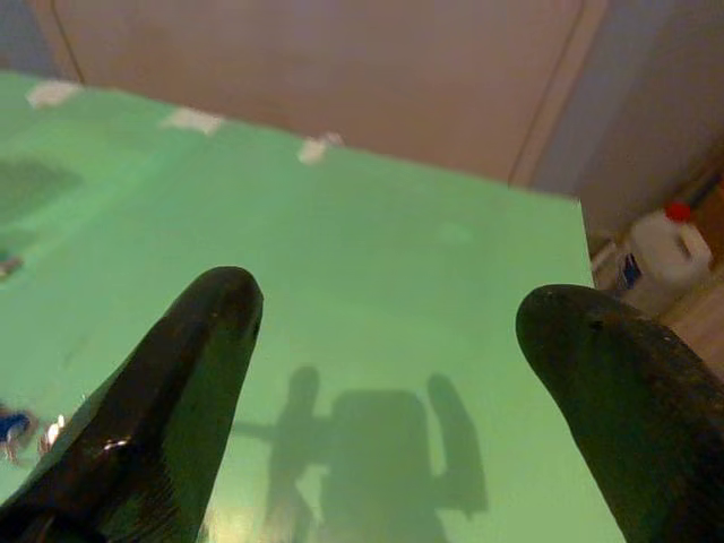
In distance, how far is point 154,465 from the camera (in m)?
0.057

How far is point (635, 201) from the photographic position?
3.038 ft

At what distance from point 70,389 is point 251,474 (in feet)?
0.328

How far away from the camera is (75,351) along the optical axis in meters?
0.237

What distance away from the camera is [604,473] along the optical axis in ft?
0.257

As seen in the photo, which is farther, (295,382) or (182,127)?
(182,127)

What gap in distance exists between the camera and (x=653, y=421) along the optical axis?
65mm

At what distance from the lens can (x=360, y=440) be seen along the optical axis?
221 mm

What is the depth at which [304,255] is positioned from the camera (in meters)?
0.303

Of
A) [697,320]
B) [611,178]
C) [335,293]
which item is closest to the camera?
[335,293]

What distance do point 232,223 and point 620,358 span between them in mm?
282

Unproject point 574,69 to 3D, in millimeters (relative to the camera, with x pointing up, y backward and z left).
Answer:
(331, -749, -354)

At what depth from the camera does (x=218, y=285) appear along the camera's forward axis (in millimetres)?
87

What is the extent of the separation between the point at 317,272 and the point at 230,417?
0.208m

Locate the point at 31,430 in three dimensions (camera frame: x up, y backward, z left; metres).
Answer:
(-0.073, -0.207, 0.149)

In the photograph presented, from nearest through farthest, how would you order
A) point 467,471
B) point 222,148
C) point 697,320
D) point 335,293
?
point 467,471 → point 335,293 → point 222,148 → point 697,320

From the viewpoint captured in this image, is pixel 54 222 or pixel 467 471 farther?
pixel 54 222

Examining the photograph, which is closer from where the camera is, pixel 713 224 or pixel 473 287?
pixel 473 287

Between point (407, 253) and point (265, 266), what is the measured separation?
0.315 feet

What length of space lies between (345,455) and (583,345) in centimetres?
16.1

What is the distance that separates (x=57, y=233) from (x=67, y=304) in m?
0.066

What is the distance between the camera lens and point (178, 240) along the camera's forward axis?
0.987ft

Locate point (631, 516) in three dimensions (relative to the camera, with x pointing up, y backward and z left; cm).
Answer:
(-3.9, -7.2, -4.3)
